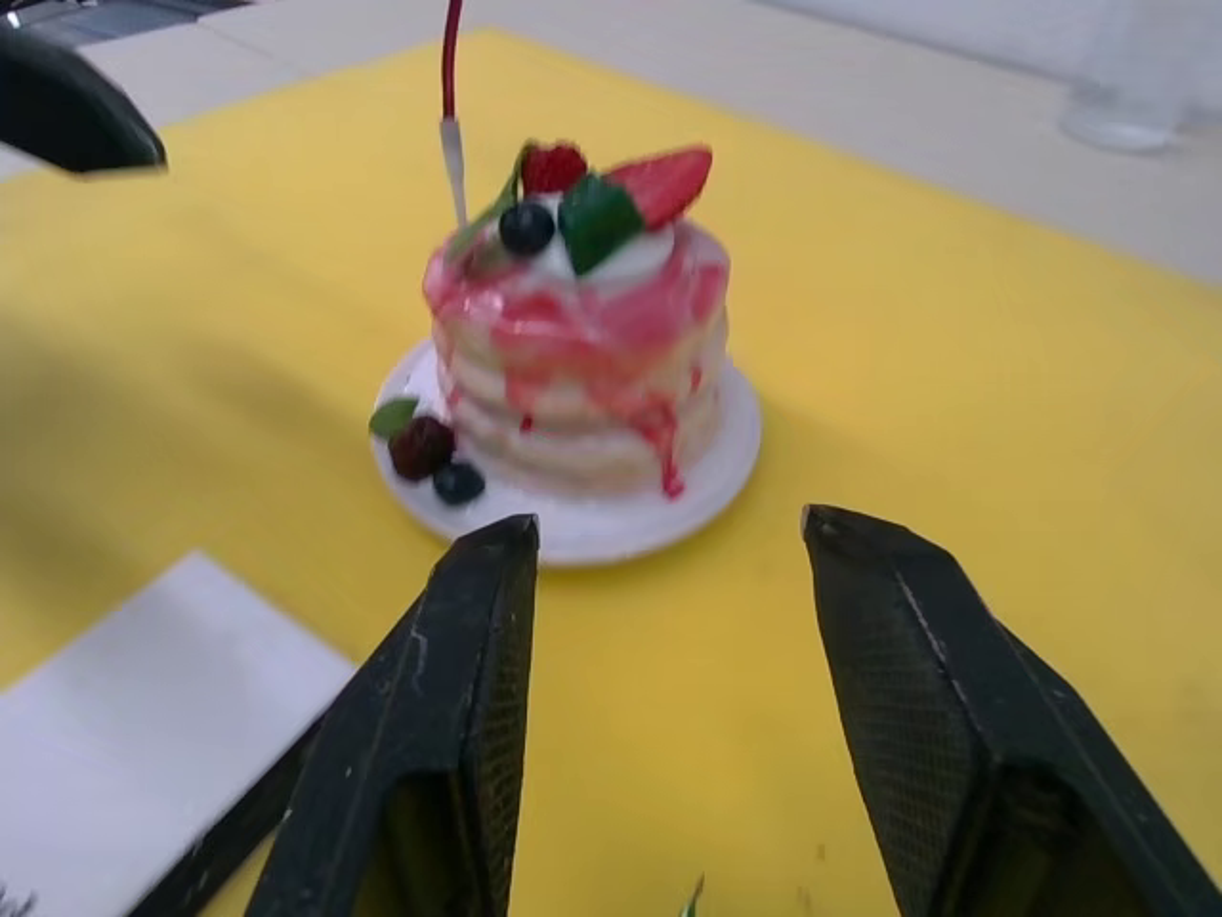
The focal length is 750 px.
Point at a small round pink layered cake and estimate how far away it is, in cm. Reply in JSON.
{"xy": [579, 297], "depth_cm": 18.3}
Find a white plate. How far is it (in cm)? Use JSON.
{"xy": [583, 533], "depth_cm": 20.4}
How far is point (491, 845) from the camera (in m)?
0.064
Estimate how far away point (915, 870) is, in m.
0.067
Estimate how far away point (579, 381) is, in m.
0.189
